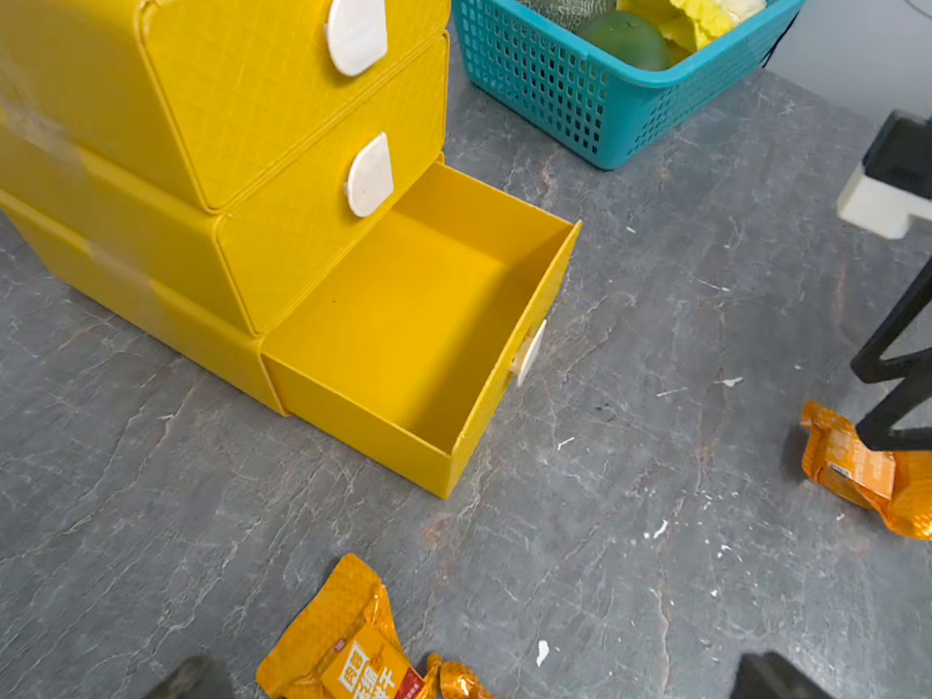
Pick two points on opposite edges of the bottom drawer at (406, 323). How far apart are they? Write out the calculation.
Physical size: about 19.4 cm
Edge pixels: (344, 441), (481, 182)
Size in pixels = sqrt((481 - 344)^2 + (441 - 182)^2) = 293 px
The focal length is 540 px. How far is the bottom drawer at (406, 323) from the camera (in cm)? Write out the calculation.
Distance from the camera = focal length * physical size / size in pixels = 540 * 19.4 / 293 = 35.8 cm
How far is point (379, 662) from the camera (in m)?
0.26
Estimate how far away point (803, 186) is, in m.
0.51
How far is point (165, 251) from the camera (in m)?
0.24
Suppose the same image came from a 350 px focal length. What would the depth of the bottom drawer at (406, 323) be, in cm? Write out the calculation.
Distance from the camera = focal length * physical size / size in pixels = 350 * 19.4 / 293 = 23.2 cm
